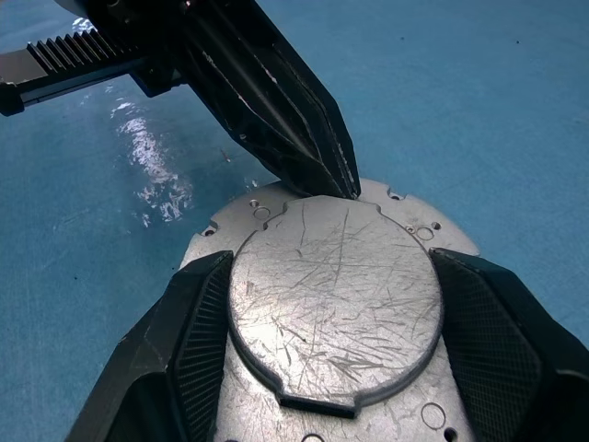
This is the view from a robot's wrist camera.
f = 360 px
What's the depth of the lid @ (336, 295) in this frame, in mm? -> 90 mm
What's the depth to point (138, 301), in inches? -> 5.9 in
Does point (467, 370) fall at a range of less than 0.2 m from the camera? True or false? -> true
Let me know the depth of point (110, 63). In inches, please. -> 4.4 in
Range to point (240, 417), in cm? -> 7.7 cm
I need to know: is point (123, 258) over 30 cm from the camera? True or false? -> false
